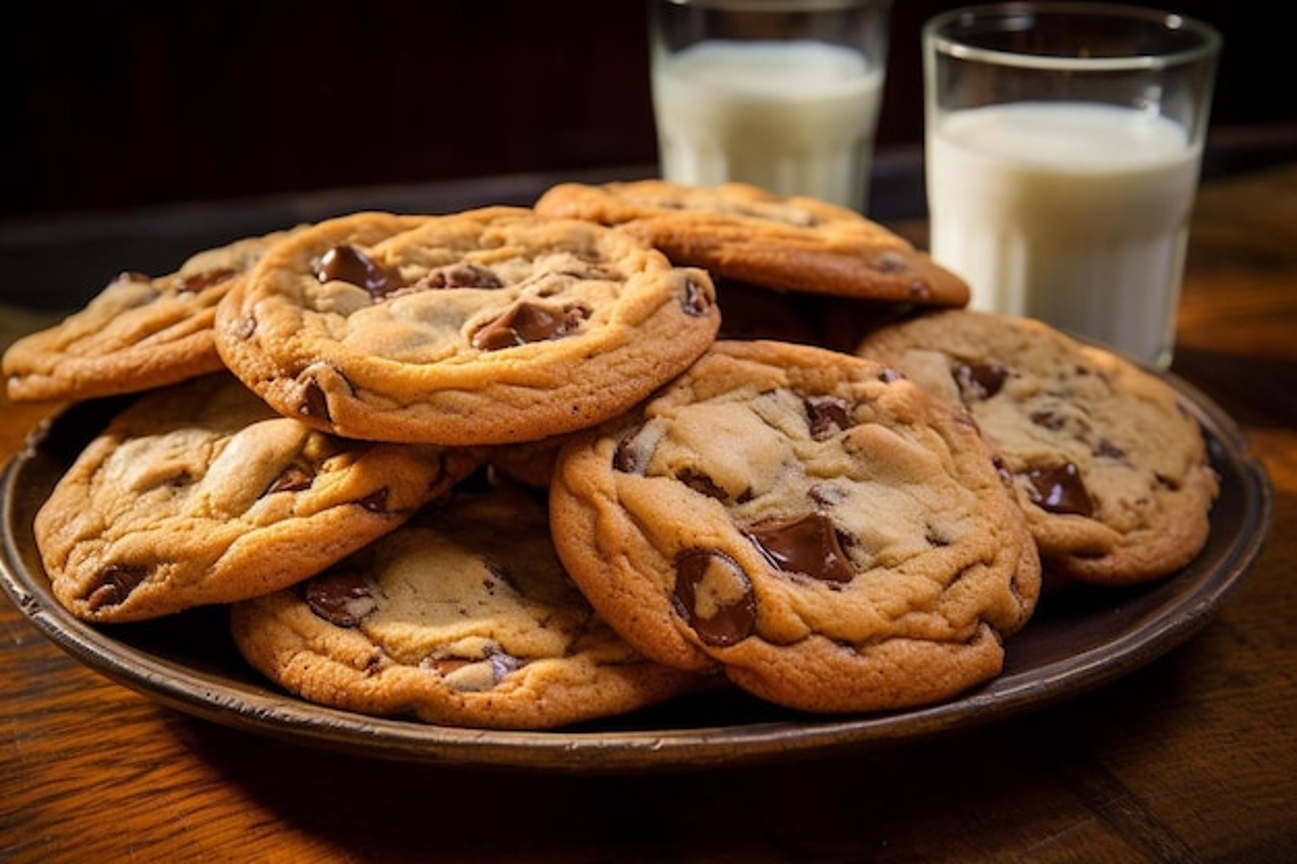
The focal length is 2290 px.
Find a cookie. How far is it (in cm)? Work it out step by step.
Location: (463, 324)
Opposite edges: (218, 332), (719, 315)
Apparent size = √((719 - 218)² + (332 - 315)²) = 501 px
Actual size ≈ 9.1 cm
Distance from the camera = focal length × actual size / apparent size = 2290 × 9.1 / 501 = 41.6 cm
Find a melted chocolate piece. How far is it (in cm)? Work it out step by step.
Location: (527, 326)
Opposite edges: (473, 338), (585, 313)
Apparent size = √((585 - 473)² + (338 - 313)²) = 115 px
Actual size ≈ 2.1 cm
Distance from the camera = focal length × actual size / apparent size = 2290 × 2.1 / 115 = 41.8 cm
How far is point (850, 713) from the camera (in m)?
0.37
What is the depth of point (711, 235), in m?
0.45
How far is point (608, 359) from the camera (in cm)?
40.4
